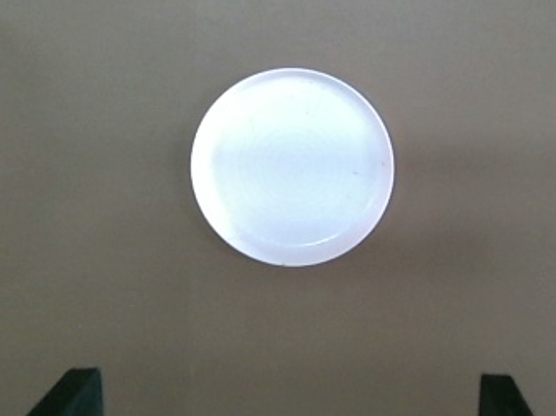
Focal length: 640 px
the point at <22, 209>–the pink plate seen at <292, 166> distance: 26.3 centimeters.
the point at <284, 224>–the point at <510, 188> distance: 21.7 centimeters.
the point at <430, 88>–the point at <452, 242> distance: 15.0 centimeters.
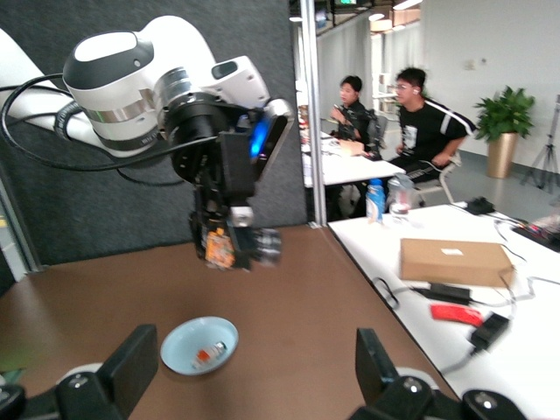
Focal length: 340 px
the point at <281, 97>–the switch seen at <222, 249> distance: 107.7 centimeters.
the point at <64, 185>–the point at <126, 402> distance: 145.8 centimeters.
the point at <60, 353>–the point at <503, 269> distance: 120.7 centimeters.
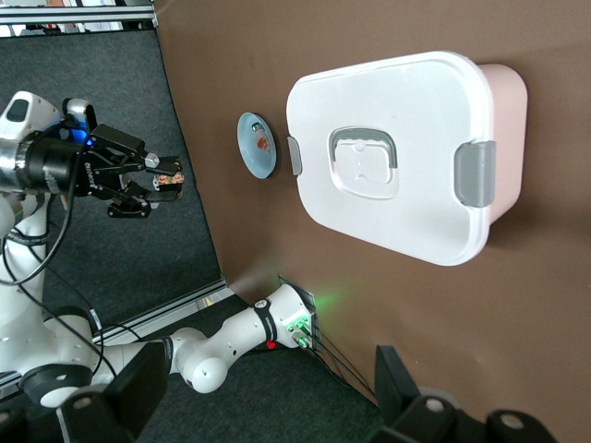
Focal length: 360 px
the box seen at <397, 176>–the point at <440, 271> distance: 27.1 centimeters.
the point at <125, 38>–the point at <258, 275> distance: 103.4 centimeters.
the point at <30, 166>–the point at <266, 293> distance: 98.3 centimeters.
